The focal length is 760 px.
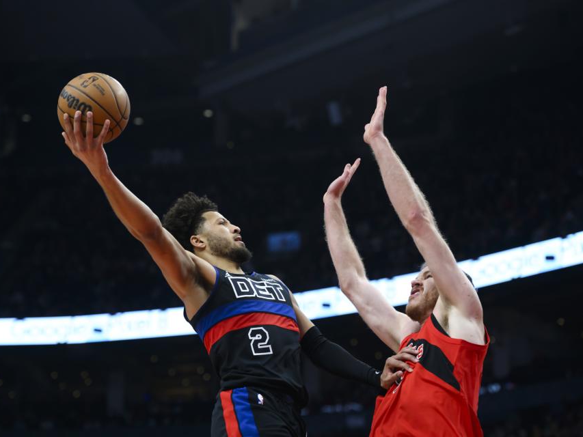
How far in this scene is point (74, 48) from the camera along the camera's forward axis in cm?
2633

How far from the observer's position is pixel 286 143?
90.0 ft

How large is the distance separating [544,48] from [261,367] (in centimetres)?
2084

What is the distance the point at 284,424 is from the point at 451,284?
3.42 feet

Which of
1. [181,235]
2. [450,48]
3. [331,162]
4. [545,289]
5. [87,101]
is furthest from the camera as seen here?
[331,162]

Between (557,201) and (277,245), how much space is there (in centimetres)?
975

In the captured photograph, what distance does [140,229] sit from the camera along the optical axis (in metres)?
3.45

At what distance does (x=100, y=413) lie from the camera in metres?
25.1

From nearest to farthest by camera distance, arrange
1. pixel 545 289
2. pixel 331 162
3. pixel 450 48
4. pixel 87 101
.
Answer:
1. pixel 87 101
2. pixel 545 289
3. pixel 450 48
4. pixel 331 162

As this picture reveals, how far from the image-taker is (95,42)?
25914 mm

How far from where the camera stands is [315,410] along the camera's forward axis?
68.6 feet

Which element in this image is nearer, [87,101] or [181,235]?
[87,101]

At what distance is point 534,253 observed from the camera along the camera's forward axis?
16547mm

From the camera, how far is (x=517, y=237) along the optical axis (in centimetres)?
1695

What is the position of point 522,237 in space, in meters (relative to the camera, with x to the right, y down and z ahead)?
(5.12, 0.43, 16.84)

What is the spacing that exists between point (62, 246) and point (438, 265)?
78.0 feet

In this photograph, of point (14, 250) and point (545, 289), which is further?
point (14, 250)

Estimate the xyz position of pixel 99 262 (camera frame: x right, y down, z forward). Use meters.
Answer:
(-6.31, 1.45, 24.90)

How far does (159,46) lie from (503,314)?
14.6 m

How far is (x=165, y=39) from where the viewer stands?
85.2ft

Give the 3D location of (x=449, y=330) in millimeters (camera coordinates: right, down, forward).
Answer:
(767, 547, 3692)

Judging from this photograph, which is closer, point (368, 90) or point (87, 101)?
point (87, 101)

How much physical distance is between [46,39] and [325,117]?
9867 millimetres
